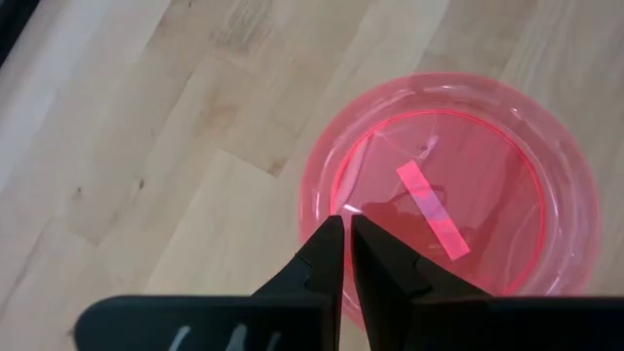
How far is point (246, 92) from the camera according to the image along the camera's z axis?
217mm

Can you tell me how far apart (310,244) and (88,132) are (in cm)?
23.1

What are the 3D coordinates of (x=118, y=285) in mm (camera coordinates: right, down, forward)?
(-133, 72, 213)

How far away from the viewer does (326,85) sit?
0.683 ft

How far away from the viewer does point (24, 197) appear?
0.767ft

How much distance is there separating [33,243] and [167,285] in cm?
11.2

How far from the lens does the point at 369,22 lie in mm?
209

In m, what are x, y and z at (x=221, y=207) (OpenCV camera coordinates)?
(-0.061, 0.019, 0.208)

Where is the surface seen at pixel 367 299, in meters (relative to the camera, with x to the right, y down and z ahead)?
(0.014, 0.033, 0.085)

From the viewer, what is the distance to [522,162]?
182 millimetres

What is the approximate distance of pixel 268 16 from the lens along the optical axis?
222mm

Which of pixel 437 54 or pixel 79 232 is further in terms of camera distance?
pixel 79 232

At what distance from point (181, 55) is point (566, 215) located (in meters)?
0.27

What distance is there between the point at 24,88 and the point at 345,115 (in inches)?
10.02

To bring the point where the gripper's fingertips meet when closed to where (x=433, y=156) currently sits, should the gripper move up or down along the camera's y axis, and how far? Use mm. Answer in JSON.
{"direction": "up", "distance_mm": 33}

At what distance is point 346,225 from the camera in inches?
7.59

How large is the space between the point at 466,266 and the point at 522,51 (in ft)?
0.44

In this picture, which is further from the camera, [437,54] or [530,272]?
[437,54]

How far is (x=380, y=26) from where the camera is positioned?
0.681ft

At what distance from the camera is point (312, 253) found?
74 millimetres

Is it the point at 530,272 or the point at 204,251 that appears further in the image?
the point at 204,251

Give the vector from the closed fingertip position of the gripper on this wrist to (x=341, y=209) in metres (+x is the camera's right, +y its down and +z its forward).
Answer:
(0.006, 0.000, 0.085)

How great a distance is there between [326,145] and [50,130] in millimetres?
213

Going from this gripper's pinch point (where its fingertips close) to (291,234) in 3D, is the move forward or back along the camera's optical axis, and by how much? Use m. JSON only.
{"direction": "forward", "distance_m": 0.089}

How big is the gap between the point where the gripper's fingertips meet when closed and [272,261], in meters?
0.10
